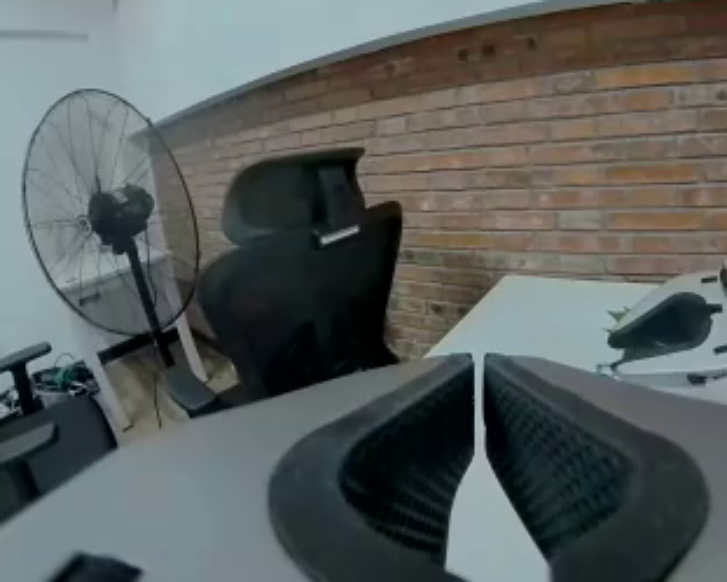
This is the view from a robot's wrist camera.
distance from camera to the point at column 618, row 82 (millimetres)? 557 millimetres from the camera.
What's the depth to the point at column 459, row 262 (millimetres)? Depth: 1055 millimetres.
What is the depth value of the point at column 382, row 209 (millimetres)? Around 862 millimetres.
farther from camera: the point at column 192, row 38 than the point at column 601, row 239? Yes
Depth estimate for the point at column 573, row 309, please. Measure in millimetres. The depth is 736 millimetres.
